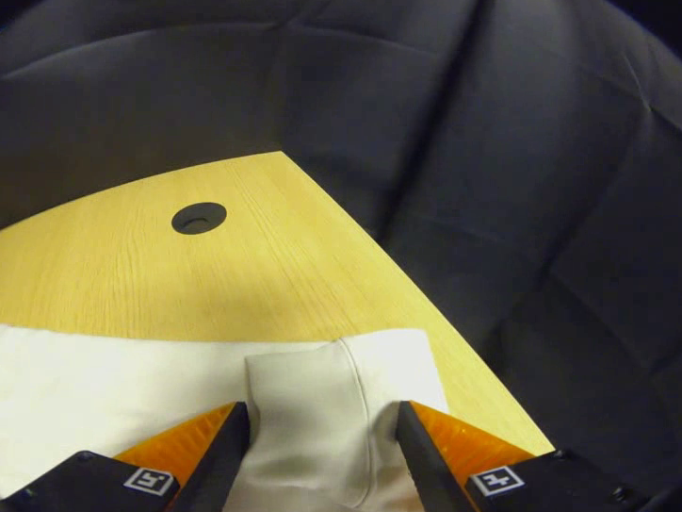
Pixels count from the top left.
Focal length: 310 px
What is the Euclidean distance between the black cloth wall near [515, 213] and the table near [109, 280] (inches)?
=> 17.3 in.
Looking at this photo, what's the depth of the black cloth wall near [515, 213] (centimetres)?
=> 34.4 cm.
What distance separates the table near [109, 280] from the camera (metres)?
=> 0.172 m.
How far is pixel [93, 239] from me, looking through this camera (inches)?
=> 8.1 in.
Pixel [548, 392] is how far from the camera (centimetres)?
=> 36.7 cm.
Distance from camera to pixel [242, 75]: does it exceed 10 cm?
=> Yes.
